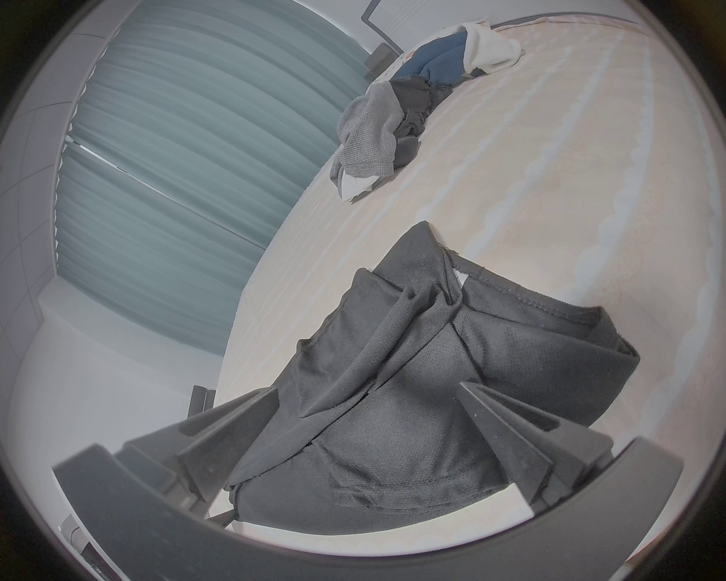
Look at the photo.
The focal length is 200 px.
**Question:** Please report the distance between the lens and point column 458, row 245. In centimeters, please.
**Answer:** 15.0 cm

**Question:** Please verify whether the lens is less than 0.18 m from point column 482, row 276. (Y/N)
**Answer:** Y

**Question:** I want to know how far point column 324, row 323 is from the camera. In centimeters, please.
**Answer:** 22.9 cm

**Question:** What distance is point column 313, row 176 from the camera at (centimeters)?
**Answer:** 126.4 cm

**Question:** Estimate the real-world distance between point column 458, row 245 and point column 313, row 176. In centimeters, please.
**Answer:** 142.9 cm

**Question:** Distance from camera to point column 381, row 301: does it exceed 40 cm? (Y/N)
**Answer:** N

